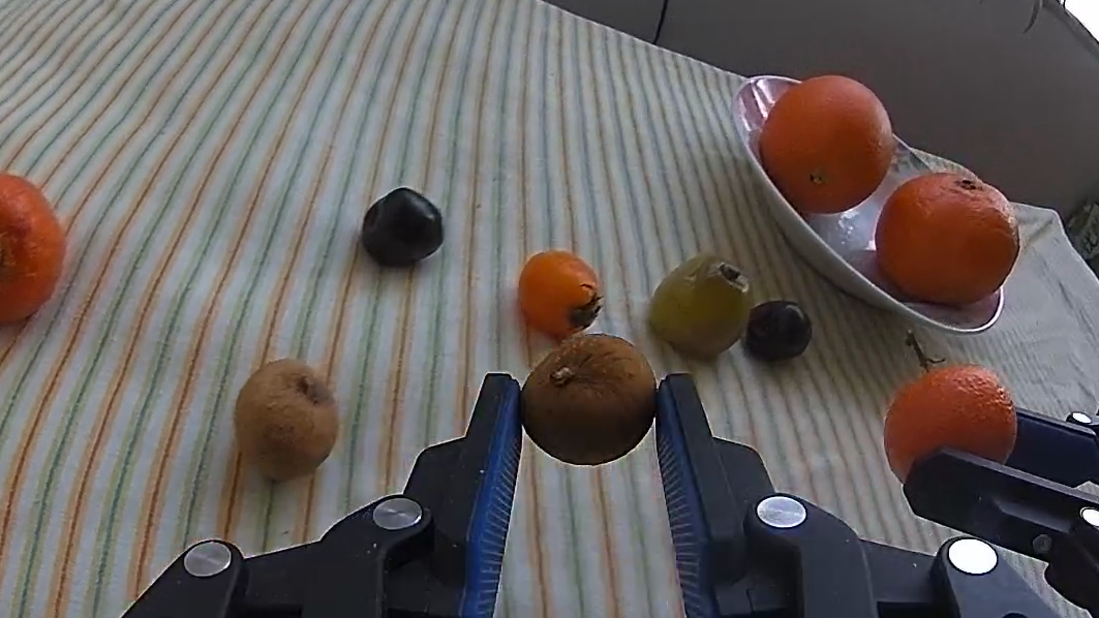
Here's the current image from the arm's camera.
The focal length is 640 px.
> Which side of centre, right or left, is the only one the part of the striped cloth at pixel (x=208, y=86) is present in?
left
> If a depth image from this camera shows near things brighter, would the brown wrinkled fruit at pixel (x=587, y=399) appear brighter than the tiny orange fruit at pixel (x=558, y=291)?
yes
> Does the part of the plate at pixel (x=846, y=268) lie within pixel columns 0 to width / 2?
no
